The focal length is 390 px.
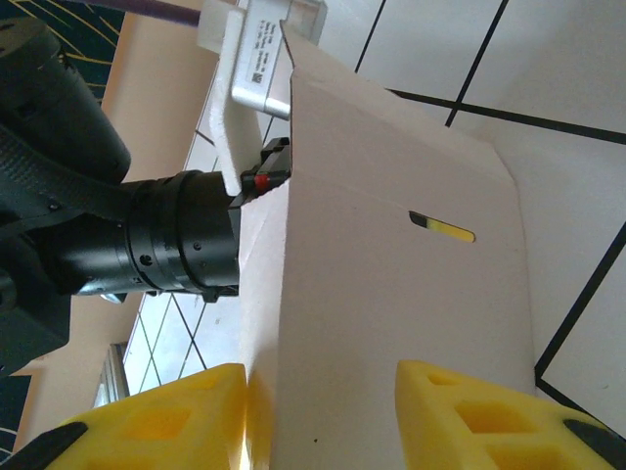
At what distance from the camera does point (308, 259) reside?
0.099 m

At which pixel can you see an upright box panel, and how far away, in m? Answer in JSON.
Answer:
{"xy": [390, 323], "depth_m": 0.113}

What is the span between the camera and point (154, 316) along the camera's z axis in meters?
0.555

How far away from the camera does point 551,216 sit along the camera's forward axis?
0.164 m

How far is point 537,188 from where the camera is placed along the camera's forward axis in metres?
0.171

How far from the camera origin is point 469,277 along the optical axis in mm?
144

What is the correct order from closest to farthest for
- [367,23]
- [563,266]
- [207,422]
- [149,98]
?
[207,422] → [563,266] → [367,23] → [149,98]

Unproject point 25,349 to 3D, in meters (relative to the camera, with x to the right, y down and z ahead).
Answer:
(-0.133, 0.051, 0.178)

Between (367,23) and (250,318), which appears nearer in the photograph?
(250,318)

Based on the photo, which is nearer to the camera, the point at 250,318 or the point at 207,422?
the point at 207,422

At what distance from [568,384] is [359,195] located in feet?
0.380

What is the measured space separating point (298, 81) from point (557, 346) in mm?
143

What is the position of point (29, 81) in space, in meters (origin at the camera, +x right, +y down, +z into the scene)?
(-0.093, -0.052, 0.126)

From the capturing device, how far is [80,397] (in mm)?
742

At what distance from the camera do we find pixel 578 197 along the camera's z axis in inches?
6.20

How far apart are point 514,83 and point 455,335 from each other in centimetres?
13.1

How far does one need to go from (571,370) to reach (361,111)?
0.129 metres

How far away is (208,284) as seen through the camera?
183 mm
